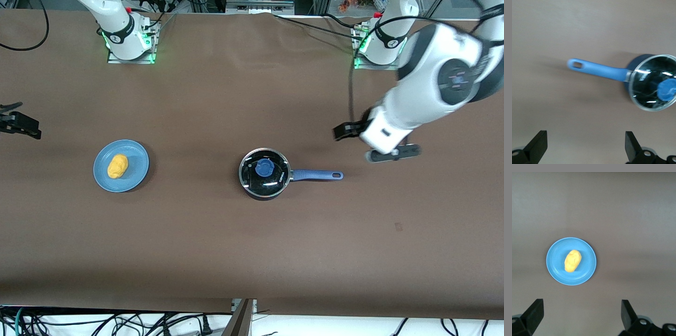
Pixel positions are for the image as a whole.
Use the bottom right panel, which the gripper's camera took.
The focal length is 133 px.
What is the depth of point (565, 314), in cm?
60.5
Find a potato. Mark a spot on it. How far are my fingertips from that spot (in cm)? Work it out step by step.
Where the fingertips would meet: pixel (583, 302), depth ≈ 16.4 cm
Potato: pixel (572, 261), depth ≈ 48.7 cm
Ahead = object depth − fingertip depth = 48.7 − 16.4 = 32.3 cm
Right of the fingertips ≈ -6.2 cm
Down from the fingertips ≈ -3.3 cm
Total distance = √(ahead² + right² + down²) = √(32.3² + (-6.2)² + (-3.3)²) = 33.1 cm
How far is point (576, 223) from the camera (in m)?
0.52
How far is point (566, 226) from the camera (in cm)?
52.3
